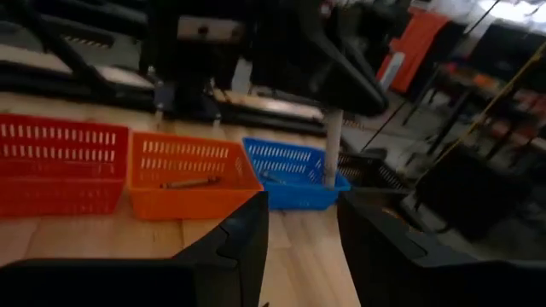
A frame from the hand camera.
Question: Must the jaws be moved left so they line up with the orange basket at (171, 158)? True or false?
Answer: True.

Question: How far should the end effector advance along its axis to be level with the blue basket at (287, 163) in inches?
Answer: Approximately 14.0 inches.

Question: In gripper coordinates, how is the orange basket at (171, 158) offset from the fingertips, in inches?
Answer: Left by 6.1 inches, then down by 3.3 inches, then forward by 10.3 inches.

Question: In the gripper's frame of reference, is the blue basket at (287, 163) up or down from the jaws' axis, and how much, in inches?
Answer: Down by 5.1 inches.

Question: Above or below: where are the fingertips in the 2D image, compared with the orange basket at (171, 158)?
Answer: Below.

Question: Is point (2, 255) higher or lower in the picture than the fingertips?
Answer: Lower.

